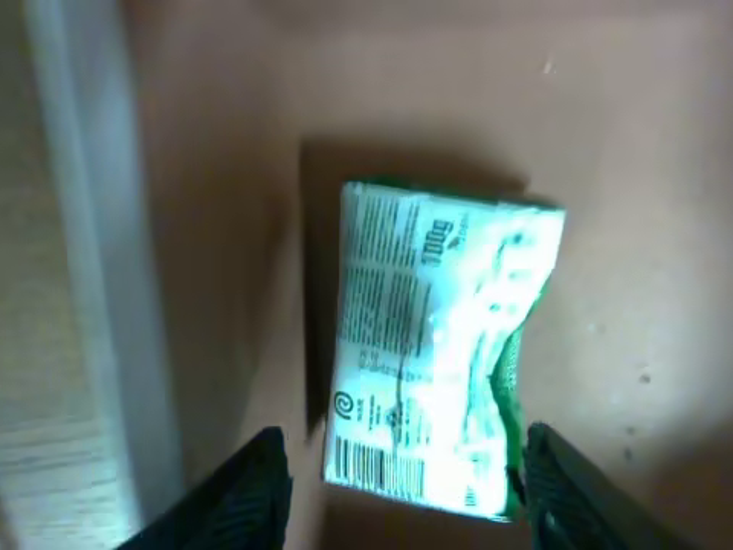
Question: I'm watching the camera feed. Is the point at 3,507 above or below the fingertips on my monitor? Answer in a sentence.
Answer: The point at 3,507 appears below the fingertips in the 2D image.

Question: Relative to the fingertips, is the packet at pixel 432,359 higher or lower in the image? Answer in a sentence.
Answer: The packet at pixel 432,359 is higher in the image.

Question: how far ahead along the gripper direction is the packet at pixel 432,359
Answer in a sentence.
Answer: It's 3cm.

